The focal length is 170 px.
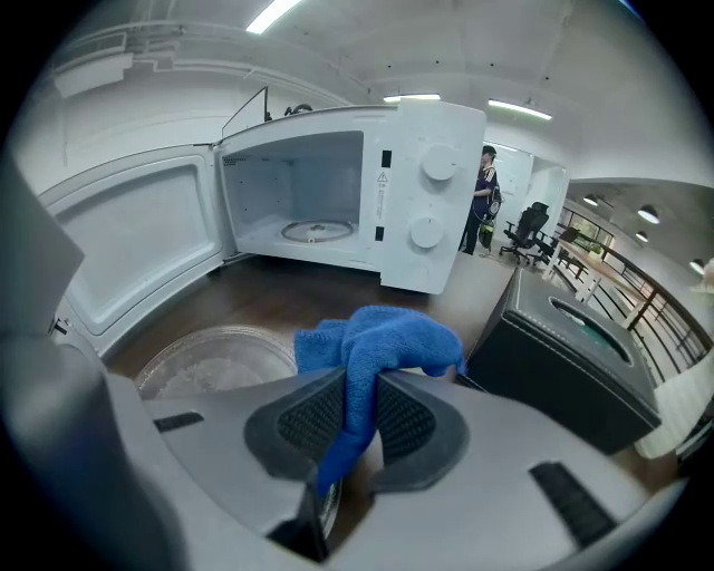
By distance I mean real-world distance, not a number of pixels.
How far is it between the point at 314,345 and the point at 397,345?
64mm

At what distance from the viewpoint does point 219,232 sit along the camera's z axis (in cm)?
28.2

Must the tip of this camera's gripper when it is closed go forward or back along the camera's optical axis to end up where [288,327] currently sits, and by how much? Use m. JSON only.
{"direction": "forward", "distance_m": 0.093}

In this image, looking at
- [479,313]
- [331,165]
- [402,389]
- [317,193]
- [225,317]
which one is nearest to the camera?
[402,389]

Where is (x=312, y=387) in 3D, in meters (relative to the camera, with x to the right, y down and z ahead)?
(-0.023, 0.050, 0.073)

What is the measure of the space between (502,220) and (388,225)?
14.650 ft

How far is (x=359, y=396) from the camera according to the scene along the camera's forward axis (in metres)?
0.089

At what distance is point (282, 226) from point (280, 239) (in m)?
0.105

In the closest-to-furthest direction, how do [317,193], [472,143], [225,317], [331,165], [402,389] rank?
[402,389] < [472,143] < [225,317] < [331,165] < [317,193]

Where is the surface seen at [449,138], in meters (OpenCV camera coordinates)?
(0.092, -0.152, 0.130)

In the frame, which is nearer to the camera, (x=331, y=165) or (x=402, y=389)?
(x=402, y=389)

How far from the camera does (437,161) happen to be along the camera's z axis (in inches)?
5.47

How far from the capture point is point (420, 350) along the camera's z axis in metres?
0.099

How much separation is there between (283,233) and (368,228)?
0.236 metres

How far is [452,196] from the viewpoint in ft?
0.536

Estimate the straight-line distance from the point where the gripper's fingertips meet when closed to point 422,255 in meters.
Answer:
0.165

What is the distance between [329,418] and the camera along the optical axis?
7.8 cm

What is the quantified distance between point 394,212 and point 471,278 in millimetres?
245

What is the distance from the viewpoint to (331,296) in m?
0.257

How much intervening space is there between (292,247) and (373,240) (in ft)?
0.522

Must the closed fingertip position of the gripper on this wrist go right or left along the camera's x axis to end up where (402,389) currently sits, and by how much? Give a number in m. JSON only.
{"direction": "right", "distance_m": 0.028}

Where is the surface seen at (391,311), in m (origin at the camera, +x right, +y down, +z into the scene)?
(0.022, 0.019, 0.116)

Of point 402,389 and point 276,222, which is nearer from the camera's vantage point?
point 402,389

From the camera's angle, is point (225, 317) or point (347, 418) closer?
point (347, 418)

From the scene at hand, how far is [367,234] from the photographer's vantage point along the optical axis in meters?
0.253

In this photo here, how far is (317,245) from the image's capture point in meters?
0.304

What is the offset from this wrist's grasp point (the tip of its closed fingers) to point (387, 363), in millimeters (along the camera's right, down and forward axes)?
(23, -6, -13)
